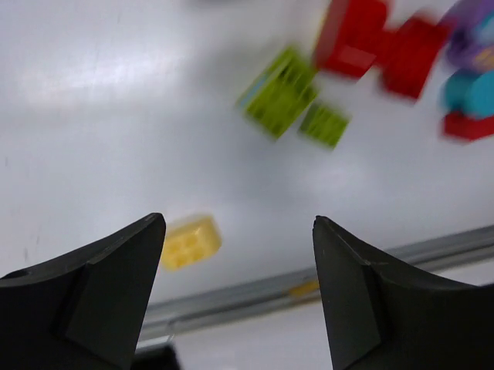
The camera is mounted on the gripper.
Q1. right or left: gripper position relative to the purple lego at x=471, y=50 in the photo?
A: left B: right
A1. A

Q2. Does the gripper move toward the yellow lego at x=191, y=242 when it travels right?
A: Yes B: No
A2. B

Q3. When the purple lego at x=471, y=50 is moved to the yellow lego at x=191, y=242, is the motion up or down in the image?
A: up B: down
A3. B

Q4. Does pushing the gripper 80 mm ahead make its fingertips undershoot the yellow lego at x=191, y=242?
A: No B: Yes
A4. A

